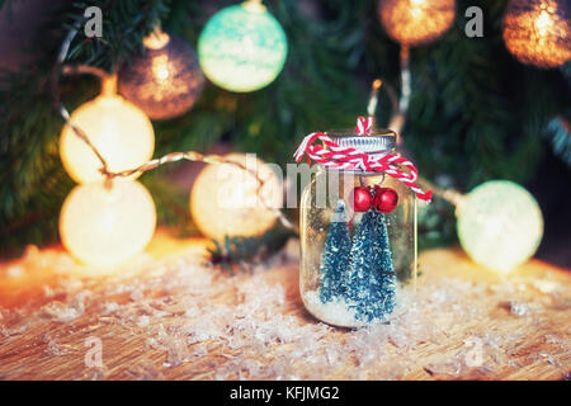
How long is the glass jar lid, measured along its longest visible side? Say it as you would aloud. four centimetres
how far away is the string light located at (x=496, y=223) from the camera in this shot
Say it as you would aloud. fifty-nine centimetres
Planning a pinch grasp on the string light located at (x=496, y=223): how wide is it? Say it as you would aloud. six centimetres
